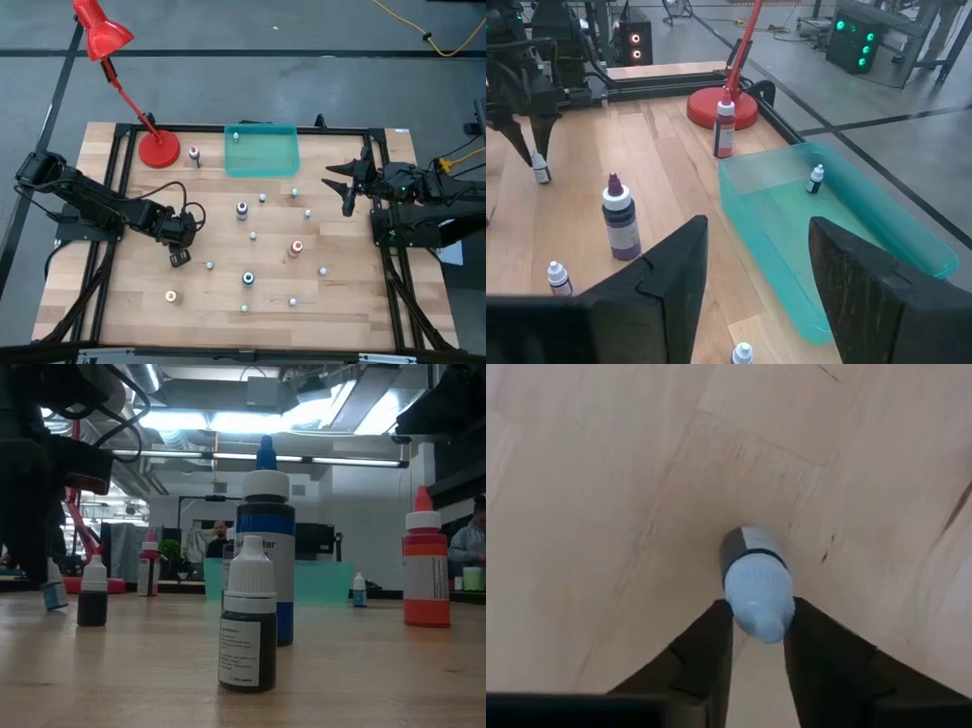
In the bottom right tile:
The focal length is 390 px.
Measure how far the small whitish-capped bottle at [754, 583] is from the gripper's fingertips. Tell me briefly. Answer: The small whitish-capped bottle at [754, 583] lies roughly 2.3 centimeters from the fingertips.
